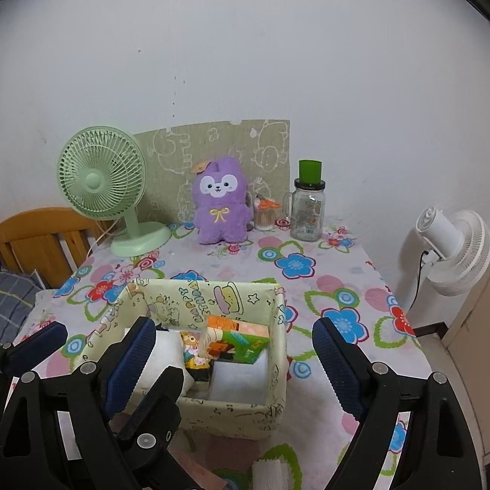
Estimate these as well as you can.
If the arm reached for the image centre instead of the green desk fan, which way would it need to shift to reach the green desk fan, right or left? -> left
If each half of the frame held a separate inventory, which half's inventory, left or right, would be missing the green desk fan? -> right
